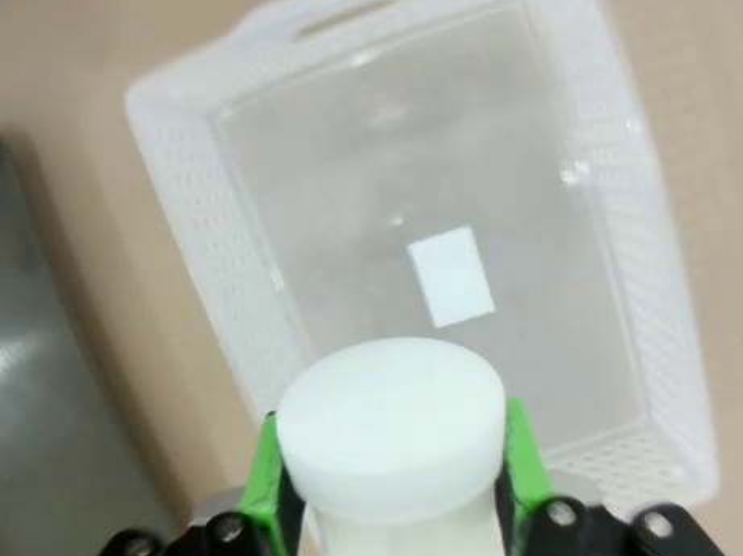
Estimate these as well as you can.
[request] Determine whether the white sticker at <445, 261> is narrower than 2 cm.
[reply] no
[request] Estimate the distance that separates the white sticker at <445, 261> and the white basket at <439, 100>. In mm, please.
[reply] about 89 mm
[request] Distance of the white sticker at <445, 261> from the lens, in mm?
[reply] about 323 mm
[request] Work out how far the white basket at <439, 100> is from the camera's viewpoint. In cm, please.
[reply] about 30.1 cm
